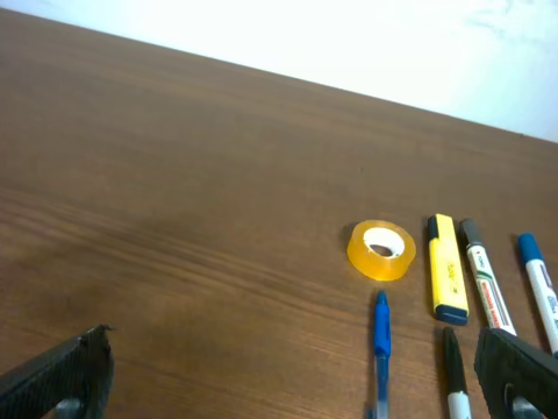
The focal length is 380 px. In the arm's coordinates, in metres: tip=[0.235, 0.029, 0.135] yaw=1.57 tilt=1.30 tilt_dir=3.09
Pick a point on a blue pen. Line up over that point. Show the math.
Blue pen: pixel (383, 333)
Going straight down, the gripper lands: below the image
Gap right in the image ≈ 0.082 m
Gap up in the image ≈ 0.095 m
Image right, in the arm's axes = (cos(yaw), sin(yaw)) = (cos(1.57), sin(1.57)) = (0.001, 1.000)
Image up, in the arm's axes = (-sin(yaw), cos(yaw)) = (-1.000, 0.001)
Move = gap right × image right + gap up × image up = 0.082 × (0.001, 1.000) + 0.095 × (-1.000, 0.001) = (-0.095, 0.082) m
Target = tip + move = (0.235, 0.029) + (-0.095, 0.082) = (0.140, 0.111) m
Length of the move = √((-0.095)² + 0.082²) = 0.125 m
Lined up already (within 0.02 m)? 0.125 ≥ 0.02, so no
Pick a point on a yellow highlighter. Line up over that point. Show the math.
Yellow highlighter: pixel (449, 292)
Going straight down, the gripper lands: below the image
Gap right in the image ≈ 0.141 m
Gap up in the image ≈ 0.133 m
Image right, in the arm's axes = (cos(yaw), sin(yaw)) = (cos(1.57), sin(1.57)) = (0.001, 1.000)
Image up, in the arm's axes = (-sin(yaw), cos(yaw)) = (-1.000, 0.001)
Move = gap right × image right + gap up × image up = 0.141 × (0.001, 1.000) + 0.133 × (-1.000, 0.001) = (-0.133, 0.141) m
Target = tip + move = (0.235, 0.029) + (-0.133, 0.141) = (0.102, 0.170) m
Length of the move = √((-0.133)² + 0.141²) = 0.194 m
Lined up already (within 0.02 m)? 0.194 ≥ 0.02, so no
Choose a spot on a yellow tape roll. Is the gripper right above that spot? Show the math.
Yellow tape roll: pixel (377, 234)
Going straight down, the gripper lands: below the image
Gap right in the image ≈ 0.090 m
Gap up in the image ≈ 0.188 m
Image right, in the arm's axes = (cos(yaw), sin(yaw)) = (cos(1.57), sin(1.57)) = (0.001, 1.000)
Image up, in the arm's axes = (-sin(yaw), cos(yaw)) = (-1.000, 0.001)
Move = gap right × image right + gap up × image up = 0.090 × (0.001, 1.000) + 0.188 × (-1.000, 0.001) = (-0.188, 0.090) m
Target = tip + move = (0.235, 0.029) + (-0.188, 0.090) = (0.047, 0.119) m
Length of the move = √((-0.188)² + 0.090²) = 0.208 m
Lined up (within 0.02 m)? 0.208 ≥ 0.02, so no
